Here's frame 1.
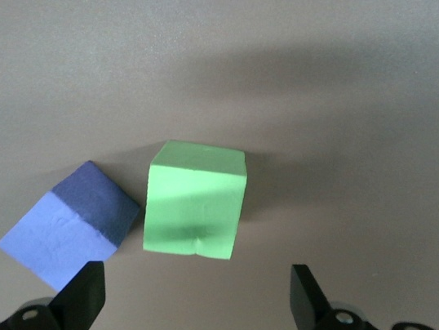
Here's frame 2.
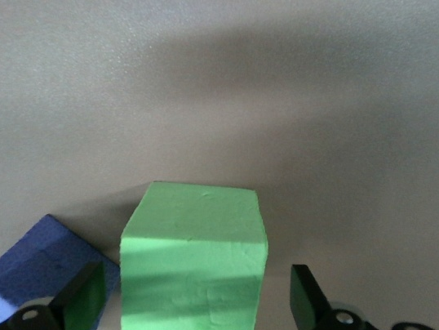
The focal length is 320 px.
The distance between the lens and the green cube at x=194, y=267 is 5.1 inches.
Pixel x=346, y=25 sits 6.2 inches from the camera.
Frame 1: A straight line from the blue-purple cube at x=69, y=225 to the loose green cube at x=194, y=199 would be 3.4 inches long.
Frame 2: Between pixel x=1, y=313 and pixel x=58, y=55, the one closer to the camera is pixel x=1, y=313.
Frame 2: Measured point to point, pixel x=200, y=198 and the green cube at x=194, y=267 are 1.7 inches apart.
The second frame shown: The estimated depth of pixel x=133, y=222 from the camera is 5.4 inches.
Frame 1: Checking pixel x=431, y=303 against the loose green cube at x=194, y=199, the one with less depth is the loose green cube at x=194, y=199.
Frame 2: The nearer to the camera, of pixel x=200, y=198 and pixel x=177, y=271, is pixel x=177, y=271.
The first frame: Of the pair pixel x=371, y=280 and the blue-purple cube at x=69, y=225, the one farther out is pixel x=371, y=280.
